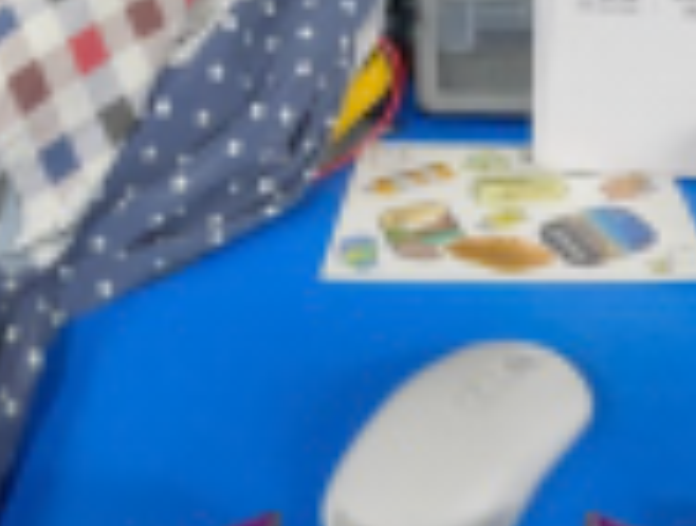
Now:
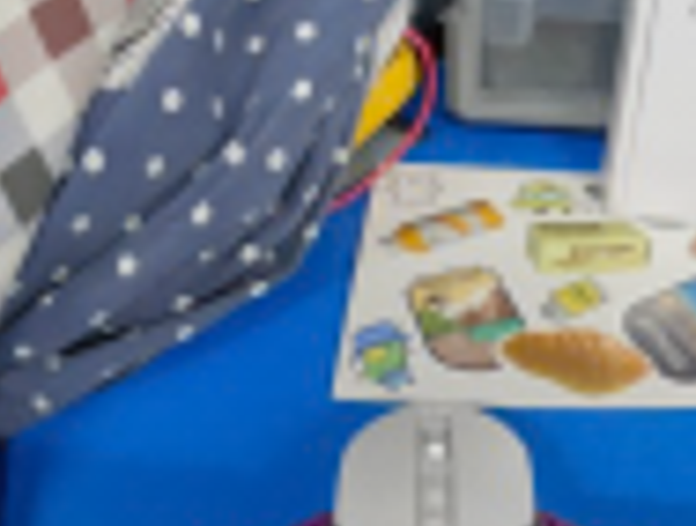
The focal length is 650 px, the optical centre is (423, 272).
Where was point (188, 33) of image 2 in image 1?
[228, 29]
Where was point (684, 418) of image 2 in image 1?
[581, 288]
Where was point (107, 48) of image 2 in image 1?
[174, 37]
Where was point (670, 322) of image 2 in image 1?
[576, 232]
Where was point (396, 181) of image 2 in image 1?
[375, 153]
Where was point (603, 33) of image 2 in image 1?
[529, 38]
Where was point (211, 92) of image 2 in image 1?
[242, 71]
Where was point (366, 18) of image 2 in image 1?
[348, 24]
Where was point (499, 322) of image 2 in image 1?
[445, 232]
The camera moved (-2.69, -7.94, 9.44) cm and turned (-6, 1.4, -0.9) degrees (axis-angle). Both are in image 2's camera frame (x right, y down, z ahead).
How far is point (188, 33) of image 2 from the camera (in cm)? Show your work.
Match in image 1: (228, 29)
Lens distortion: too large to triangulate
Depth ≈ 20.7 cm
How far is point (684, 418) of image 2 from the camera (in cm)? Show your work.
Match in image 1: (581, 288)
Lens distortion: too large to triangulate
Depth ≈ 22.7 cm
